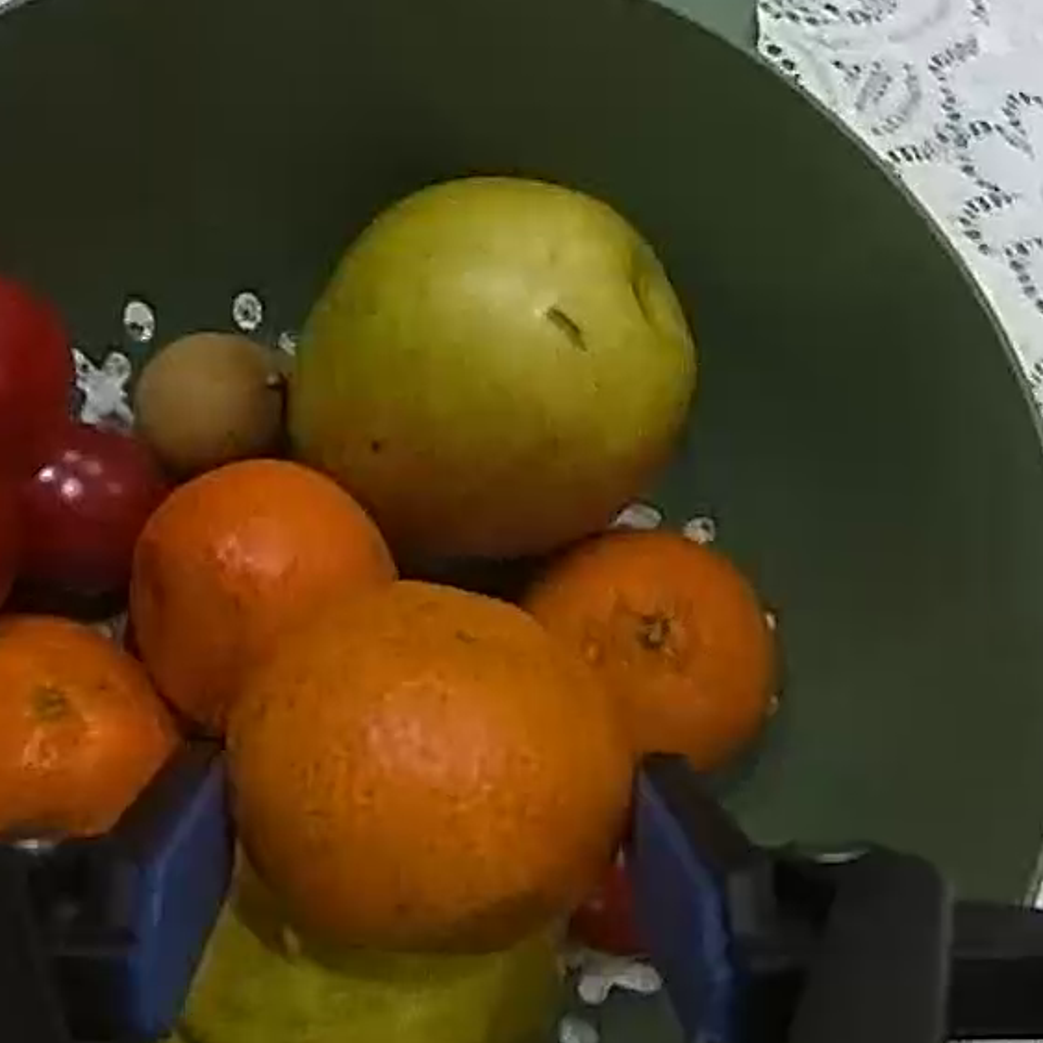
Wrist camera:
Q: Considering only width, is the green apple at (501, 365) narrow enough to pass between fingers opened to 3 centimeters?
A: no
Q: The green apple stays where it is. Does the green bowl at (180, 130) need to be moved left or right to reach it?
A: right
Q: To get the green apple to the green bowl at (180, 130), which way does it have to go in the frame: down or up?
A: up
